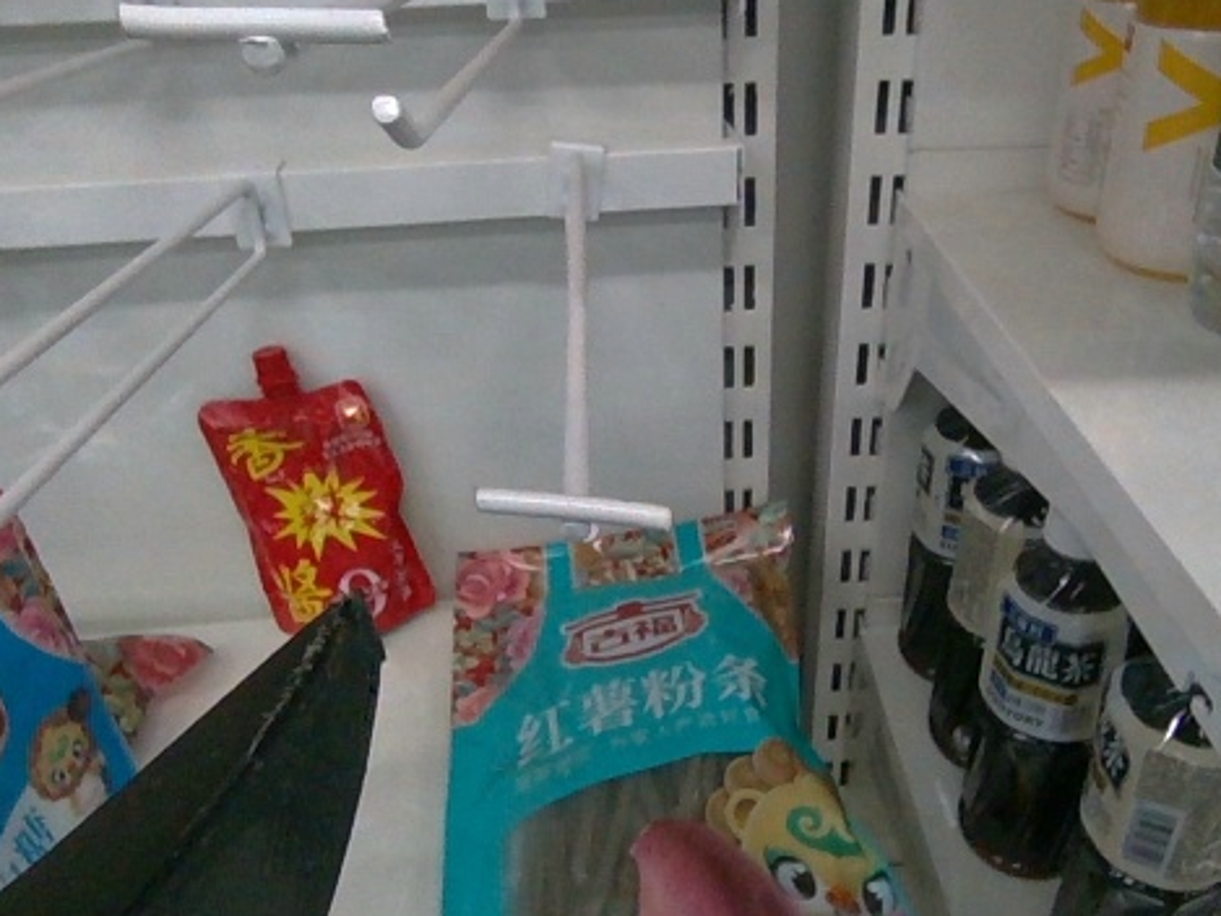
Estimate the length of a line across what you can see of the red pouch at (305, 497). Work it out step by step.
Physical size ≈ 8.6 cm
Endpoints: (246, 520), (396, 462)
Apparent size = √((396 - 246)² + (520 - 462)²) = 161 px
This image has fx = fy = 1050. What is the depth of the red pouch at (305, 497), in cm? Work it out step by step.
Depth = focal length · physical size / apparent size = 1050 · 8.6 / 161 = 56.1 cm
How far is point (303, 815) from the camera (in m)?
0.083
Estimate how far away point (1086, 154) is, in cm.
48.5
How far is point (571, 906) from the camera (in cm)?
41.5
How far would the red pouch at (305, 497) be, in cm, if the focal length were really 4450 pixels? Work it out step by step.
Depth = focal length · physical size / apparent size = 4450 · 8.6 / 161 = 237.7 cm
